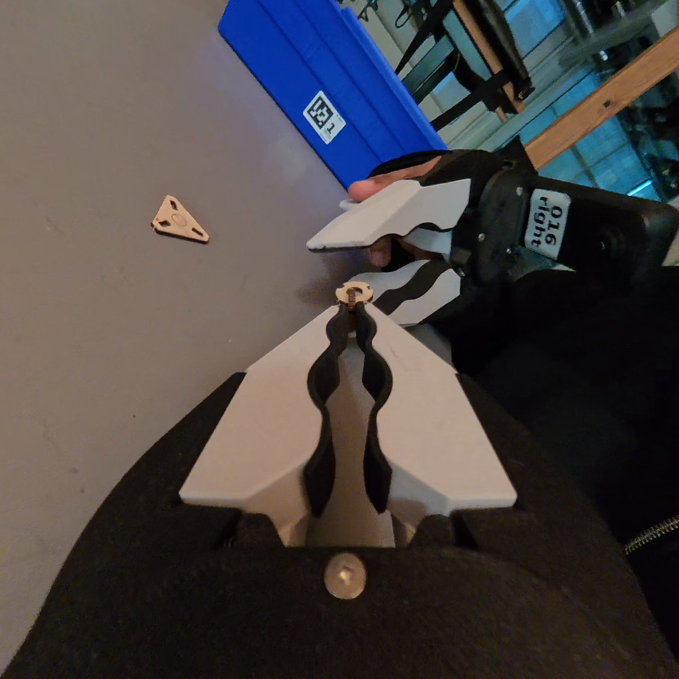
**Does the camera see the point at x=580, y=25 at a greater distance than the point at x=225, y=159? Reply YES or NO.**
YES

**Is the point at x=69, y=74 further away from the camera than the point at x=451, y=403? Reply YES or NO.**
YES

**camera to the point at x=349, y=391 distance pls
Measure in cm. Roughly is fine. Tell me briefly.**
The range from the camera to the point at x=349, y=391 is 22 centimeters.

